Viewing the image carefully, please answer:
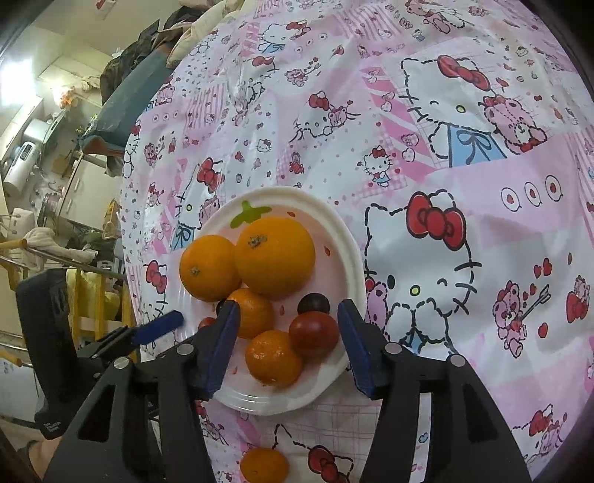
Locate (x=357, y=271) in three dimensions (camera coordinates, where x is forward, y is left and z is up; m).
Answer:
(0.143, -0.045, -0.015)

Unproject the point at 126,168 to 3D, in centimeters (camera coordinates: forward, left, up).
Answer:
(36.3, 33.0, 16.1)

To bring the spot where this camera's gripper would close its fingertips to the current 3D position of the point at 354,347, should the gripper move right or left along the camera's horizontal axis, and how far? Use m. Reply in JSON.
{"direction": "right", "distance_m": 0.027}

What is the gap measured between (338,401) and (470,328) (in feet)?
0.34

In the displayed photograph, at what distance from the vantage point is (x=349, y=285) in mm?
147

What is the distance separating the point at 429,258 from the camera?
124 mm

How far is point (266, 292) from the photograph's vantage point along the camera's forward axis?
0.561 feet

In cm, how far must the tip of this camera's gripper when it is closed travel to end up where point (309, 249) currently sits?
5.2

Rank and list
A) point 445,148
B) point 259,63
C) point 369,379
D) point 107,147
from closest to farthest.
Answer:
point 369,379
point 445,148
point 259,63
point 107,147

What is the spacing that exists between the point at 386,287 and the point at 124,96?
0.64 metres

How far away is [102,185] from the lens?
71.03 inches

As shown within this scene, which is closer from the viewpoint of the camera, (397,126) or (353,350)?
(353,350)

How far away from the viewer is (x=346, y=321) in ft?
0.33

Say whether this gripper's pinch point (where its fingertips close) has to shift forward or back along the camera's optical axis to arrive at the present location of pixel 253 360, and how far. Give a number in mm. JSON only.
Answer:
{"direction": "forward", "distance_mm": 21}

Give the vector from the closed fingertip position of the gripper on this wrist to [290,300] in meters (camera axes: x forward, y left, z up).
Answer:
(0.059, -0.001, -0.007)

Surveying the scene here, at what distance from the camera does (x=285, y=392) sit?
147mm

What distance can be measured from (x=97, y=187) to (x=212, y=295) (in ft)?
8.54

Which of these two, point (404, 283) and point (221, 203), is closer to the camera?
point (404, 283)

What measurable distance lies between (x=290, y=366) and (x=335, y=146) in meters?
0.19

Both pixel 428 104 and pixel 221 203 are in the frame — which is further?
pixel 221 203

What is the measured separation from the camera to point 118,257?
1.58 metres

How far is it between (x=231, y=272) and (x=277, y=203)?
7.3cm

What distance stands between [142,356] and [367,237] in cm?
34.2

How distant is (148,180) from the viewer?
36.6 centimetres

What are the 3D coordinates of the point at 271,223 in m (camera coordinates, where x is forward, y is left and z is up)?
(0.165, 0.012, 0.018)

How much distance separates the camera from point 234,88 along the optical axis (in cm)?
31.4

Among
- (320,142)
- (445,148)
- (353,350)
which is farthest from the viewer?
(320,142)
